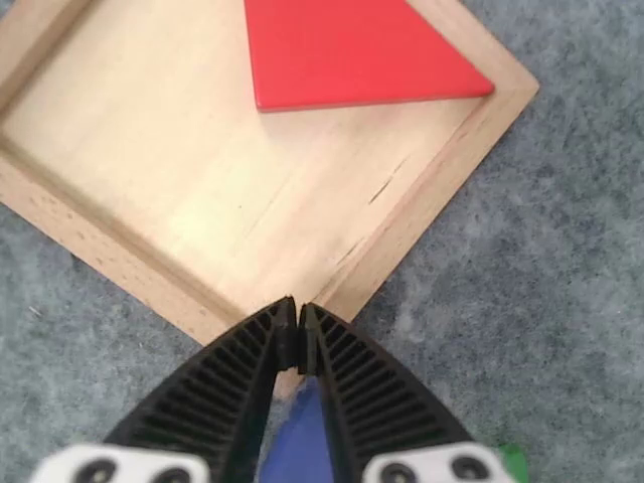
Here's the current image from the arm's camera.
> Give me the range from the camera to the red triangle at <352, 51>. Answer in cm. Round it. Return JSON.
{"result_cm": 13}
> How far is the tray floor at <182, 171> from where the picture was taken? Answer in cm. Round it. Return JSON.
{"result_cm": 13}
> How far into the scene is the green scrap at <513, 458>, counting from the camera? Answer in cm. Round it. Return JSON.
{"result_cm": 15}
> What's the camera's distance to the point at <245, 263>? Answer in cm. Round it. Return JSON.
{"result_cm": 14}
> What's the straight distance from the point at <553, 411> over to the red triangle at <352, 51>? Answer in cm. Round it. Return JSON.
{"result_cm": 14}
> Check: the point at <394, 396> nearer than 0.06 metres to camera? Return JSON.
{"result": false}
